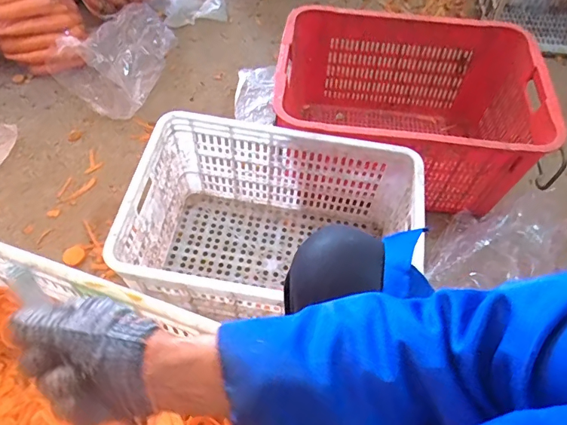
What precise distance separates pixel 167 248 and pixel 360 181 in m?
0.47

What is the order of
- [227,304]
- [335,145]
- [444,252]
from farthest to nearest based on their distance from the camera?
[444,252] > [335,145] > [227,304]

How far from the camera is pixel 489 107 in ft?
4.30

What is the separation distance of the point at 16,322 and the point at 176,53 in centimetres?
134.3

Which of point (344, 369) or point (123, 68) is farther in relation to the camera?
point (123, 68)

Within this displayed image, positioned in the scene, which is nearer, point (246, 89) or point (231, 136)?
point (231, 136)

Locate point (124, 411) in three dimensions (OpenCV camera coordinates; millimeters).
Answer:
(-126, 157, 352)

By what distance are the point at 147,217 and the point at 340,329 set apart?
24.28 inches

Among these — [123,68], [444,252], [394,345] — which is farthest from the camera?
[123,68]

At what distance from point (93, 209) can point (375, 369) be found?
98.1 centimetres

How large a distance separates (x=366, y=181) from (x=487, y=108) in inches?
22.70

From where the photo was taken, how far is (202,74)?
148.7 centimetres

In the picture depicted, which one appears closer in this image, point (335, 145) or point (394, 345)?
point (394, 345)

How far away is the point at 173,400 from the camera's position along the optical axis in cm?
35.7

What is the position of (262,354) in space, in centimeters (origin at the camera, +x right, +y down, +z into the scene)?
(-1.7, 10.9, 34.3)

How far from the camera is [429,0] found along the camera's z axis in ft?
6.87

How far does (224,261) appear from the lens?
1.05 meters

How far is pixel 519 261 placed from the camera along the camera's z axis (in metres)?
1.06

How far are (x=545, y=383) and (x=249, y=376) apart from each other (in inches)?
7.77

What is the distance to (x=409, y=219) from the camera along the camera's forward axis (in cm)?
86.1

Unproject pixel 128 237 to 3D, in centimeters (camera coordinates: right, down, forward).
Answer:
(-28.4, 4.6, 81.6)

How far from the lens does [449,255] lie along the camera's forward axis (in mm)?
1055

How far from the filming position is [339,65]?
1.34m
